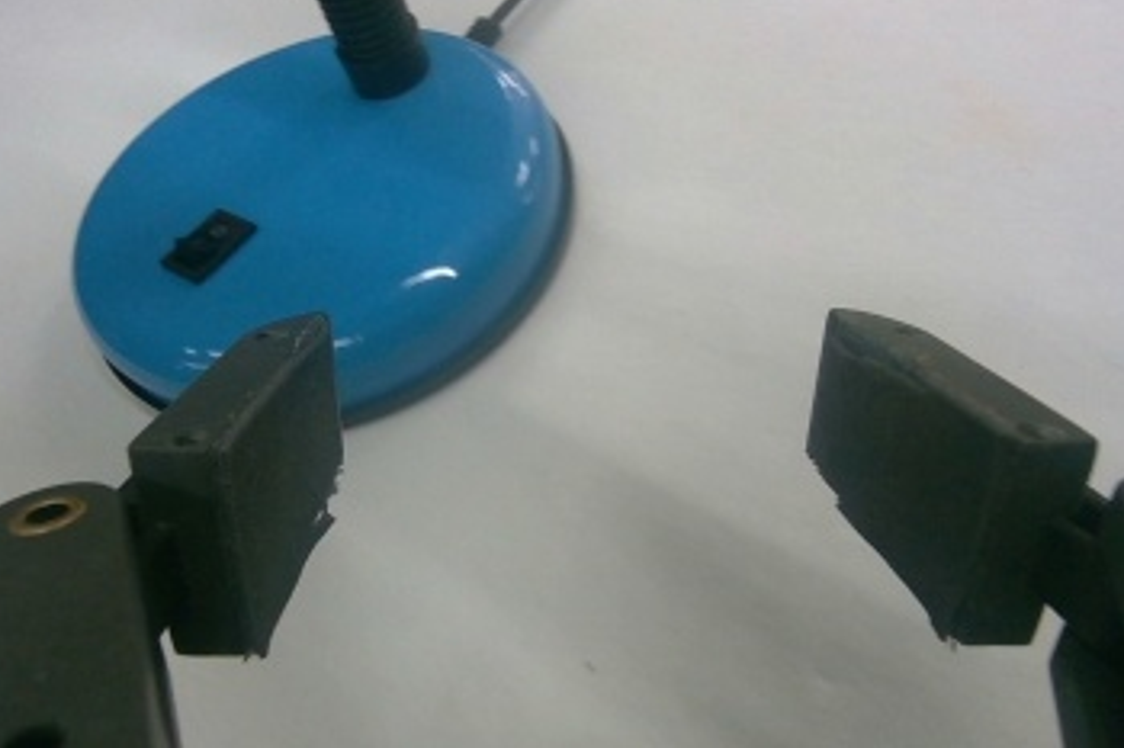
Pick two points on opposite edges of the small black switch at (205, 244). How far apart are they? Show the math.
Physical span ~ 2.0 cm
Endpoints: (178, 273), (234, 216)
Span in pixels = sqrt((234 - 178)**2 + (273 - 216)**2) = 80 px
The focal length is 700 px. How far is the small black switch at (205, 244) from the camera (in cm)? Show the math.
Depth = focal length * physical span / span in pixels = 700 * 2.0 / 80 = 17.5 cm
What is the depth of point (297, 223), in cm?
17.5
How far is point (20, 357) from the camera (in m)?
0.201
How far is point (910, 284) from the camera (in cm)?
16.3
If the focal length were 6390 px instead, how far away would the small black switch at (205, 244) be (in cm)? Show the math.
Depth = focal length * physical span / span in pixels = 6390 * 2.0 / 80 = 159.8 cm
